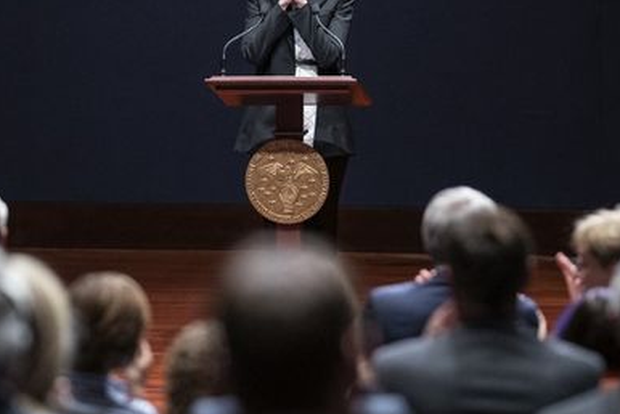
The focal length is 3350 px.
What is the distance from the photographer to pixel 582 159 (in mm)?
19176

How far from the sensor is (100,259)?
18530mm

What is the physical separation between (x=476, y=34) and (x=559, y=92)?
23.1 inches

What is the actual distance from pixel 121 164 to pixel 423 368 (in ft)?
47.1

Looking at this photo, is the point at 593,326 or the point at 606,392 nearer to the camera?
the point at 606,392

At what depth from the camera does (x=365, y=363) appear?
6.78m

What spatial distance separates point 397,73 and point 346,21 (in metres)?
7.22

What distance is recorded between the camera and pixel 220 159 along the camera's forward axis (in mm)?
19553

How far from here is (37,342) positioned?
14.8ft

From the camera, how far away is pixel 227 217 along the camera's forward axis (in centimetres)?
1950

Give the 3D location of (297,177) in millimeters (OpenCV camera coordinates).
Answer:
(-40, -98, 11010)

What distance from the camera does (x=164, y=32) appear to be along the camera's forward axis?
1952 cm

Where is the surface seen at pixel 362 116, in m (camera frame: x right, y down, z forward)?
(0.30, -0.53, 19.41)

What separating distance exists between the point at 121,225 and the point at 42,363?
596 inches

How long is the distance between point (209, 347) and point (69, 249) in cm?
1423

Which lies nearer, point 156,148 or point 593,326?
point 593,326

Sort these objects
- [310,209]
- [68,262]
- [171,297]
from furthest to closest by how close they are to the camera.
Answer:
[68,262] > [171,297] > [310,209]

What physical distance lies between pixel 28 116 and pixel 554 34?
3.13 metres

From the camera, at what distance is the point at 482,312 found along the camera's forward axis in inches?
221

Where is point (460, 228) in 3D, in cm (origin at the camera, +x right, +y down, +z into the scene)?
(26, 4, 575)

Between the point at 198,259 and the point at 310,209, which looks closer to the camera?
the point at 310,209

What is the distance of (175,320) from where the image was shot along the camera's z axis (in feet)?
44.9

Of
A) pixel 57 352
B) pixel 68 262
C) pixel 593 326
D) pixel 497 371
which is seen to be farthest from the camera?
pixel 68 262
